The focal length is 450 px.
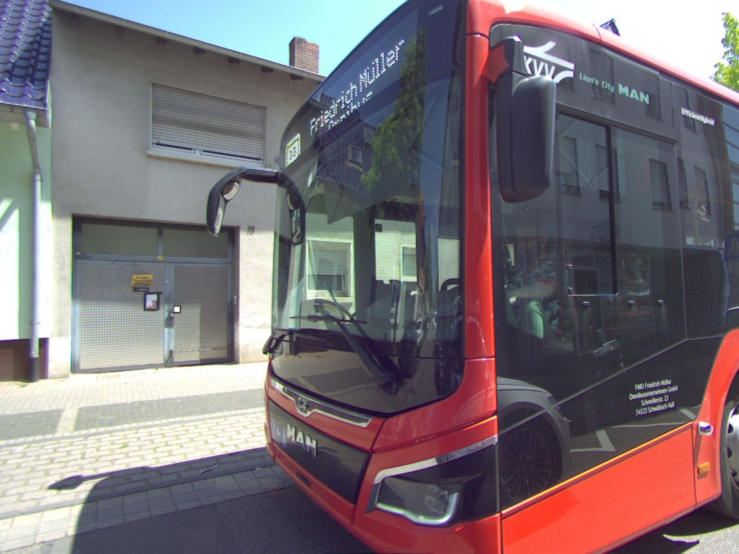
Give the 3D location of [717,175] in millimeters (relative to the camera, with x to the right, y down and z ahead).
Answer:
(2916, -816, 3745)

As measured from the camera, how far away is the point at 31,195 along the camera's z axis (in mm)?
7624

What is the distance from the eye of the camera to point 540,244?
2055 mm

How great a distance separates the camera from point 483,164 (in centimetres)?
228

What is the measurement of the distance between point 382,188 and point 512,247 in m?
1.43

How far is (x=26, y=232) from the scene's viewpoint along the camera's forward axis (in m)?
7.64

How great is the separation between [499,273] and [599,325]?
96 centimetres

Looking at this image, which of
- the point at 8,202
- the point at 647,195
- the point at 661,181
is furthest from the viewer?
the point at 8,202

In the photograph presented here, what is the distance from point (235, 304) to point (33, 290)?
333 cm

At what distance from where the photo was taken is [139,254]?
883cm

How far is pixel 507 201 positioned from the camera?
202 centimetres

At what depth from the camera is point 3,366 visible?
7499 mm

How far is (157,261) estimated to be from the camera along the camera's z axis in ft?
29.6

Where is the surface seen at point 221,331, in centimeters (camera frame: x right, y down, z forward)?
(-311, 110, 964)

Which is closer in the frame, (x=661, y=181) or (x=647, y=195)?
(x=647, y=195)

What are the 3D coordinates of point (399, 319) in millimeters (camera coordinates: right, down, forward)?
(168, 225, 2499)

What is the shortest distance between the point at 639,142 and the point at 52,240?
28.6ft

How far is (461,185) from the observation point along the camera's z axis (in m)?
2.48

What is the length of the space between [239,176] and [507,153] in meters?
8.28

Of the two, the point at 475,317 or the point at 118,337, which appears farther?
the point at 118,337

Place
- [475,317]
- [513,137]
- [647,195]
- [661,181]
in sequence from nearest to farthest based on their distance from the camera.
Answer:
[513,137], [475,317], [647,195], [661,181]

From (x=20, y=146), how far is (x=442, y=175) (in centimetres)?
809
